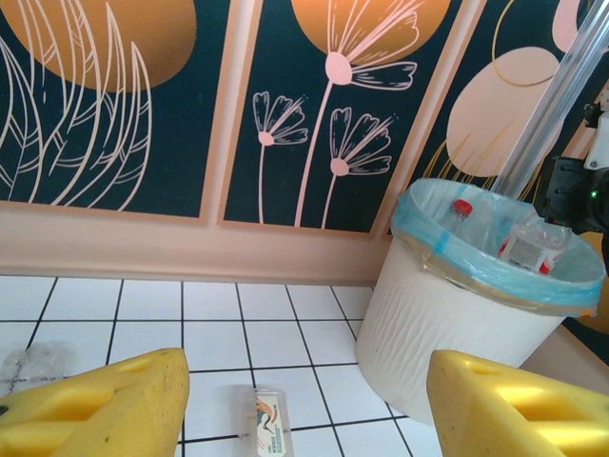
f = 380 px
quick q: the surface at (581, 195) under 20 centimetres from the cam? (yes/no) no
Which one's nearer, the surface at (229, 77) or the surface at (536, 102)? the surface at (229, 77)
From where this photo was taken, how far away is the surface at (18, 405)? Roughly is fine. 6 centimetres
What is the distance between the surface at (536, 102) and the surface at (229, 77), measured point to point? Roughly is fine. 59 centimetres
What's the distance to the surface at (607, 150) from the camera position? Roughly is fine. 35 centimetres
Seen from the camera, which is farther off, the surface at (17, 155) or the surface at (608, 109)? the surface at (17, 155)
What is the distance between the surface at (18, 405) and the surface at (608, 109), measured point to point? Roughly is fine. 46 centimetres
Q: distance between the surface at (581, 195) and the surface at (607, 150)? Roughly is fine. 5 centimetres
